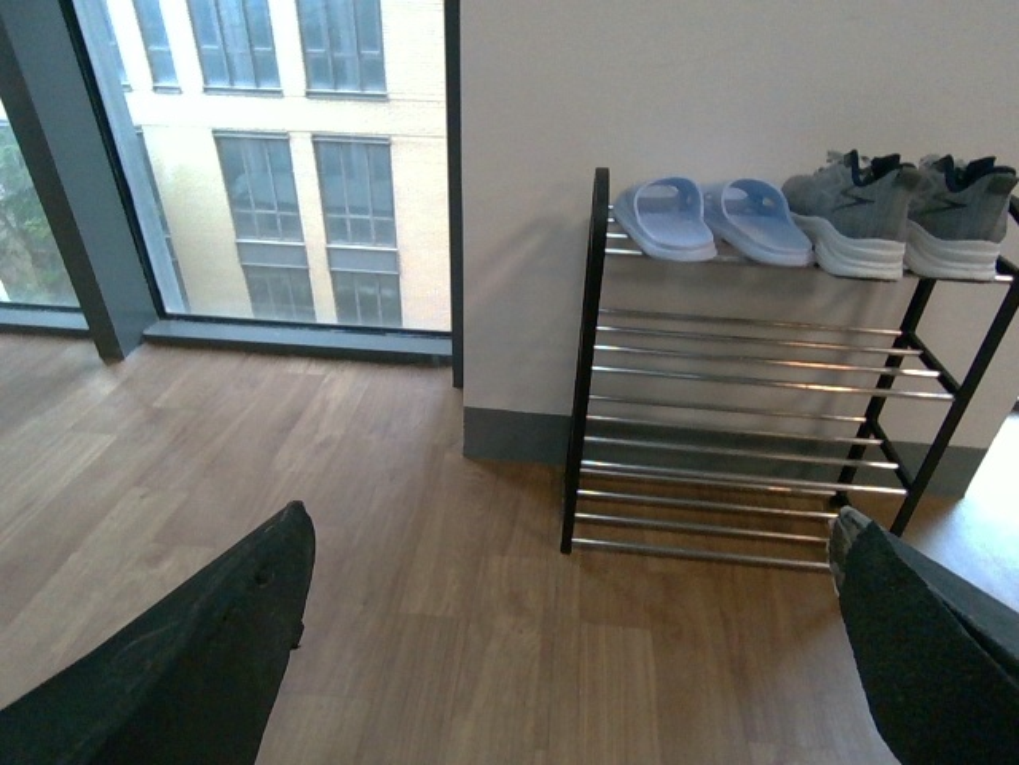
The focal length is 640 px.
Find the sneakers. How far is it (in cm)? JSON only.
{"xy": [852, 215], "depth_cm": 68.4}
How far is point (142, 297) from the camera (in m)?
1.555
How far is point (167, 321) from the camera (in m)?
1.616
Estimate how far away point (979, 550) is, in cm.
97.4
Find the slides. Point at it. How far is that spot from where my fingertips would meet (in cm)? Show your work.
Where the fingertips would meet: pixel (564, 525), depth ≈ 10.2 cm
Slides: pixel (667, 217), depth ≈ 76.6 cm
Forward = object depth - fingertip depth = 76.6 - 10.2 = 66.4 cm
Right of the fingertips ≈ 18.3 cm
Down from the fingertips ≈ -23.1 cm
Straight-line distance = sqrt(forward^2 + right^2 + down^2) = sqrt(66.4^2 + 18.3^2 + (-23.1)^2) = 72.6 cm
